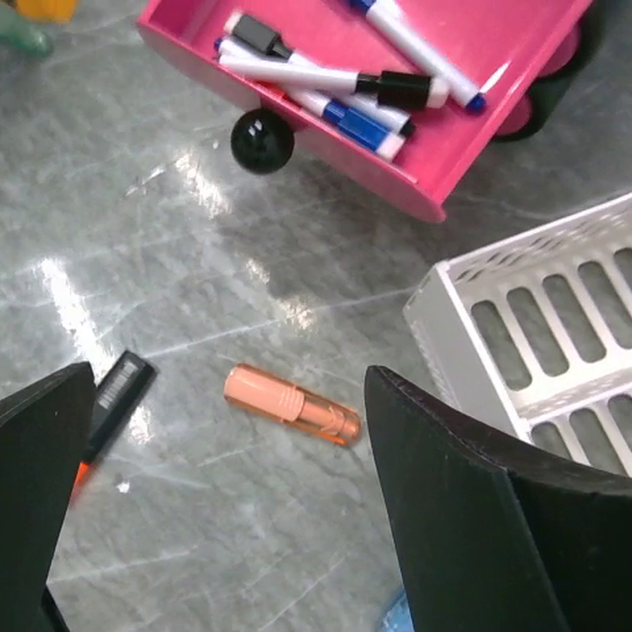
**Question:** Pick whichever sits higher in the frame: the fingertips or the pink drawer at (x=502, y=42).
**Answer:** The pink drawer at (x=502, y=42) is higher in the frame.

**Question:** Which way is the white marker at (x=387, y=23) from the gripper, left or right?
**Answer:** Easy: right.

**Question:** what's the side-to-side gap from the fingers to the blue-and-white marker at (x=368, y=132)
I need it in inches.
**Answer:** I'd say 2.4 in to the right.

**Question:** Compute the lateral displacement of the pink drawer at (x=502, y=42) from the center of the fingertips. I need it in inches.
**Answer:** 4.8 in to the right, more or less.

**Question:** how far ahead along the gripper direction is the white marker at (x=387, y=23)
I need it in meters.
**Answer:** Around 0.178 m to go.

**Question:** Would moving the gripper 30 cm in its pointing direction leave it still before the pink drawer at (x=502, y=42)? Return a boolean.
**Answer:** False

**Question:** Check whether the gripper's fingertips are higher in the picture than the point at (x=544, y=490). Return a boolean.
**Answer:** True.

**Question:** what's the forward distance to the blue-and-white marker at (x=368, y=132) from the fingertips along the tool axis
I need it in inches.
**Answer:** 5.4 in forward.

